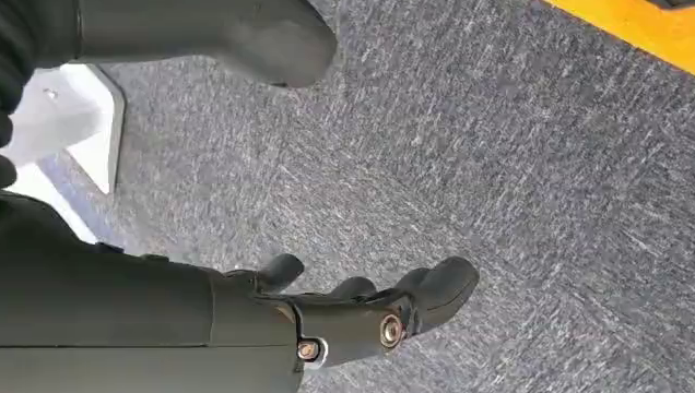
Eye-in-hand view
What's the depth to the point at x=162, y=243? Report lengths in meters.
1.11

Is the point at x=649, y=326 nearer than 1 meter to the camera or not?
yep

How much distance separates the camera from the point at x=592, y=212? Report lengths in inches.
21

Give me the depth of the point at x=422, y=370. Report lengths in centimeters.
73

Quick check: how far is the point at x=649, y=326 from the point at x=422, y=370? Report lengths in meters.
0.33

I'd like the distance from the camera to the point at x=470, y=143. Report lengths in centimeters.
60

